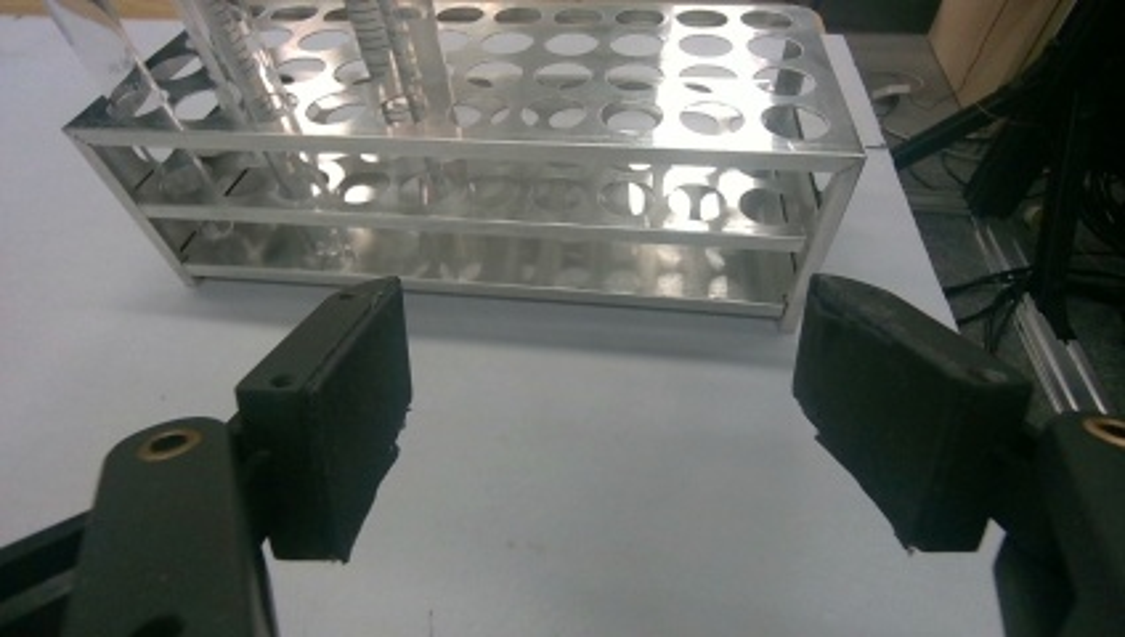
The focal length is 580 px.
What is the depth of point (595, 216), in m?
0.181
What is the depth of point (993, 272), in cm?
115.7
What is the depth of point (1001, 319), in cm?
107.6
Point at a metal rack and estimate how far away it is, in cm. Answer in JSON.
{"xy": [611, 155], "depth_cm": 16.3}
